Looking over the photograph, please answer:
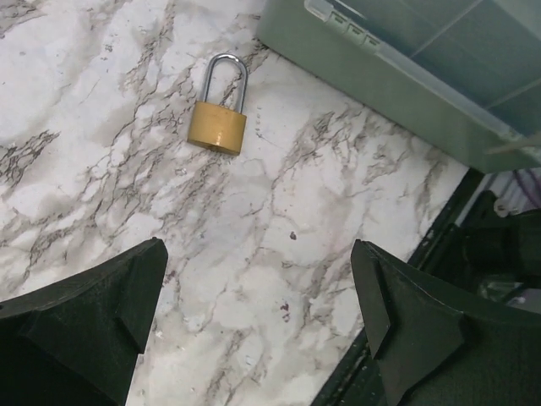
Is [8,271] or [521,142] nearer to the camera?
[8,271]

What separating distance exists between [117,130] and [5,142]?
0.306 feet

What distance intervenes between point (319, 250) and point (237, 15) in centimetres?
29.8

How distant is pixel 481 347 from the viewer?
2.35 inches

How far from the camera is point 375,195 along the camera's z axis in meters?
0.431

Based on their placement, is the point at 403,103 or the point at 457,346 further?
the point at 403,103

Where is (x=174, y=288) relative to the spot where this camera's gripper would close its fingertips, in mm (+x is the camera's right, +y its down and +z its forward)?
(-91, 62, 176)

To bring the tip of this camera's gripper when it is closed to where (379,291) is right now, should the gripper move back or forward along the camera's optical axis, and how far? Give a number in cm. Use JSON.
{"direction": "back", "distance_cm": 3.3}

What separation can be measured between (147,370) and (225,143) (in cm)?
23.3

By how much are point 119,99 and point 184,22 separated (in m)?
0.120

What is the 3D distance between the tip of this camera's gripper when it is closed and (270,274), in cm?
22.2

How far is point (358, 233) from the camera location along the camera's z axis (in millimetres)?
413

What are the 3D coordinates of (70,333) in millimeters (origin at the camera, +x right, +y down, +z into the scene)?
(-51, 32, 82)

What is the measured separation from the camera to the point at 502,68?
1.041 ft

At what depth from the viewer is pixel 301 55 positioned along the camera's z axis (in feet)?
1.268

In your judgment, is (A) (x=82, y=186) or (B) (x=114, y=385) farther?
(A) (x=82, y=186)

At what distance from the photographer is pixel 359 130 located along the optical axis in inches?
17.20

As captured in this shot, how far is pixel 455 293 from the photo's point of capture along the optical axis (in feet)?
0.290

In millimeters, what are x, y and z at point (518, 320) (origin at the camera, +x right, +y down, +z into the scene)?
(47, 22, 63)

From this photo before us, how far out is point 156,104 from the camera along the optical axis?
13.59 inches

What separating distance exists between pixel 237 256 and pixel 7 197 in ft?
0.702

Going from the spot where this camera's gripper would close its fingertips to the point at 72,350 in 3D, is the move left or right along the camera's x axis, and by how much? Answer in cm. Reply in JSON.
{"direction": "left", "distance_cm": 4.4}

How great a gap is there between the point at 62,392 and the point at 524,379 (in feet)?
0.319

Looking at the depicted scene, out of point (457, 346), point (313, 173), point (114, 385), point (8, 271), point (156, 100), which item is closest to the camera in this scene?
point (457, 346)

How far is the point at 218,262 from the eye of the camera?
13.58 inches

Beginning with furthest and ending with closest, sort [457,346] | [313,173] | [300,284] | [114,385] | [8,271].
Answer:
[313,173] → [300,284] → [8,271] → [114,385] → [457,346]

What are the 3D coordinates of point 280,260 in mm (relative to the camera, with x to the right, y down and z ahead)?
(8, 60, 370)
